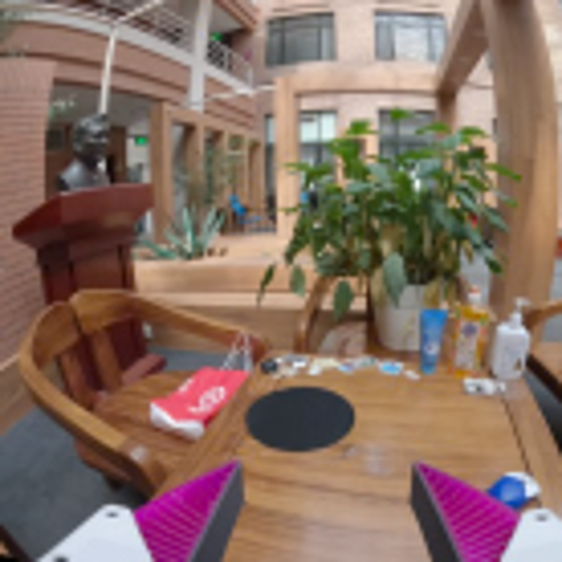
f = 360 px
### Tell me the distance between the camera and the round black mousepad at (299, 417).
662 millimeters.

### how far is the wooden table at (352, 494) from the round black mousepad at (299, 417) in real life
224 millimeters.

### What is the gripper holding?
Nothing; it's empty

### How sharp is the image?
Rather blurry and low resolution

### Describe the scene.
A wooden table with a round black mat, bottles and small scattered items stands in an atrium-like space with brick walls. A leafy potted plant is behind the table, and a wooden chair with a red and white bag is on the left. Further back on the left, a dark bust sits on a reddish-brown pedestal.

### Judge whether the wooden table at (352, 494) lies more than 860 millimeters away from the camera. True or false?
False.

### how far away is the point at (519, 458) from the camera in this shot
462 millimeters.

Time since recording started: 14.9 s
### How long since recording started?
It has been 14.9 s since recording started.

